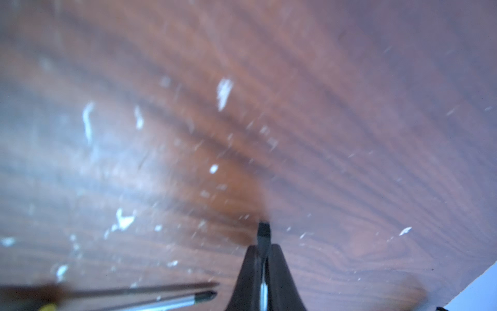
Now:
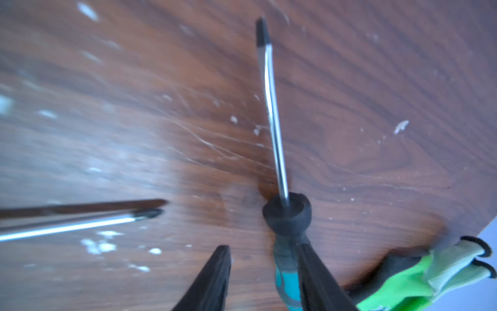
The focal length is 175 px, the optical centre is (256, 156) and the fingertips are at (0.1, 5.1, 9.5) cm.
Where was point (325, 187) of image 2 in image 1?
[341, 271]
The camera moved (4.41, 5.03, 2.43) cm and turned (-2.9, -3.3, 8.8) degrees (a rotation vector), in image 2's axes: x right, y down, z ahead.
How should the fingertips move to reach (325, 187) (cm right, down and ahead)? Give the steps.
Same point in image 1: (341, 271)
Lens distortion: small, but non-square pixels can throw off triangulation
Depth by eye: about 12.2 cm
Right of the camera: about 4.8 cm
Down from the camera: about 2.0 cm
From the fingertips = (right, down, depth) - fingertips = (4.8, 2.0, 12.2) - (0.1, 5.1, 9.5) = (4.7, -3.1, 2.7) cm
Would the fingertips close on that exact spot? no
